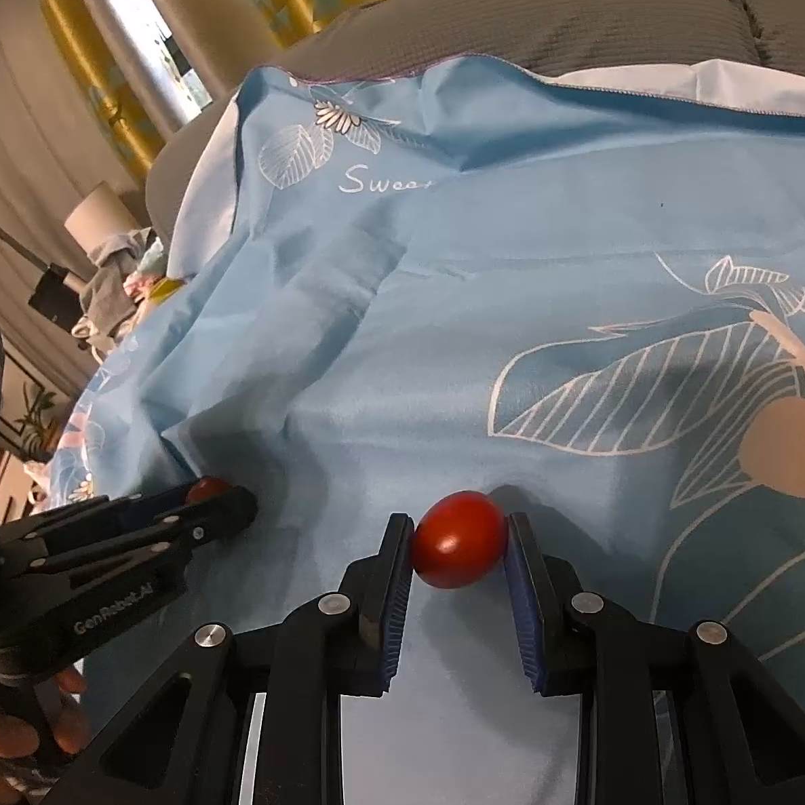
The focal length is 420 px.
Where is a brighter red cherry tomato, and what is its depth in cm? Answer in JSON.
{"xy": [460, 549], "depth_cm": 10.6}
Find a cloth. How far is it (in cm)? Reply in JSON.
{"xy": [596, 223], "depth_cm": 20.7}
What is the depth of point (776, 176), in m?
0.18
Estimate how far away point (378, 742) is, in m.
0.10
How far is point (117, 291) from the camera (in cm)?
47.9
